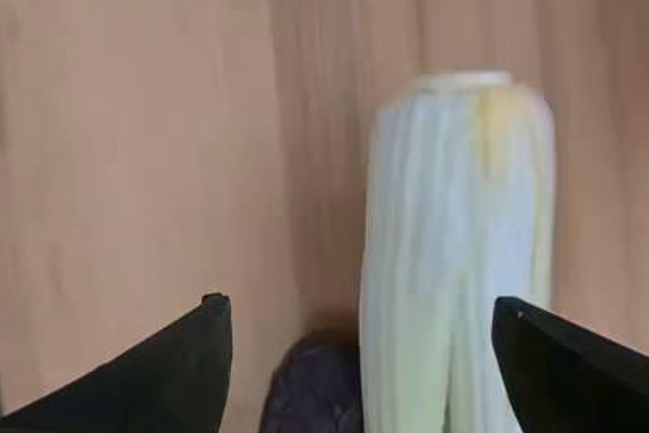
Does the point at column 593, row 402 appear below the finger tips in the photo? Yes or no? Yes.
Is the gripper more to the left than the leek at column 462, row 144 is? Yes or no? Yes.
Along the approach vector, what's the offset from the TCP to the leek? 3.6 centimeters.
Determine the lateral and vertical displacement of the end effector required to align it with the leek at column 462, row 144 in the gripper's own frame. 2.5 centimeters right, 2.9 centimeters up.
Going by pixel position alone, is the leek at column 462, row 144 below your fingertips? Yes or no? No.
